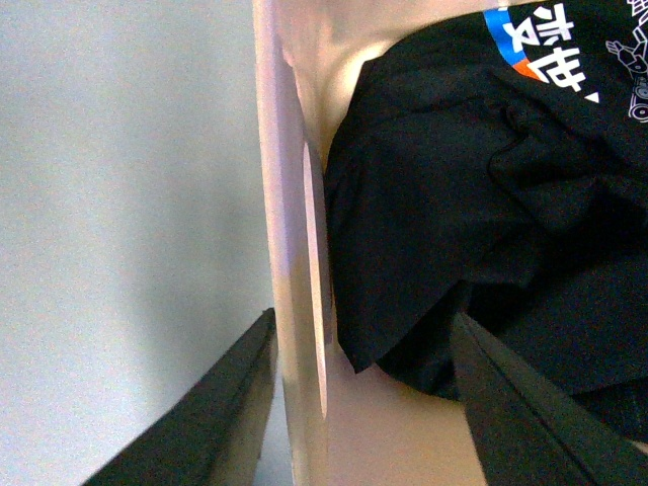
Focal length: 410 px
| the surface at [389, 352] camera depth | 0.234 metres |
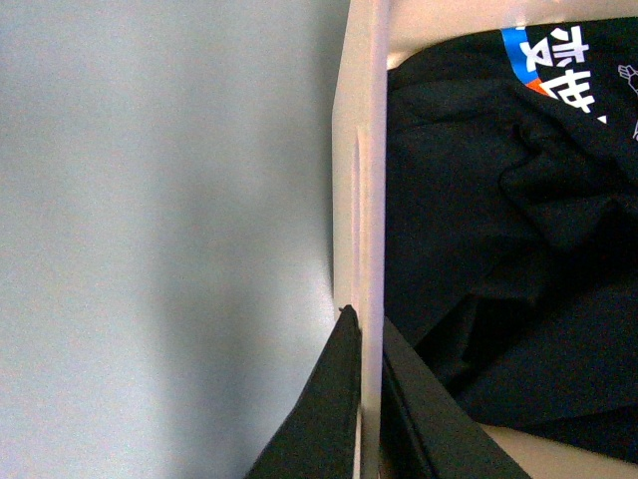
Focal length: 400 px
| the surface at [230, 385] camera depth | 0.306 metres |
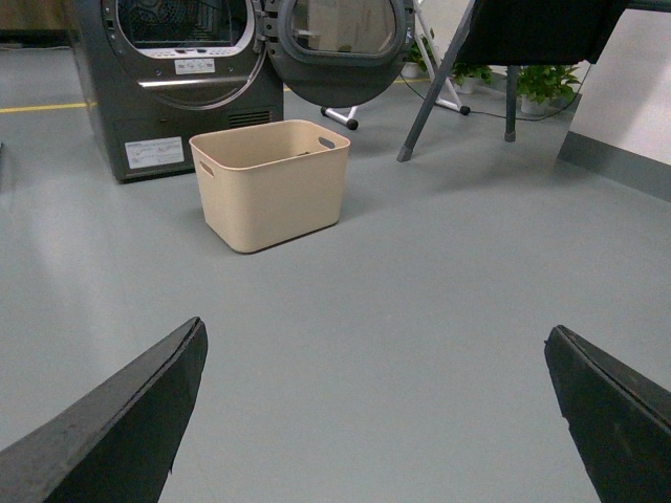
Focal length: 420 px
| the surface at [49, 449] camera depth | 0.060 metres |
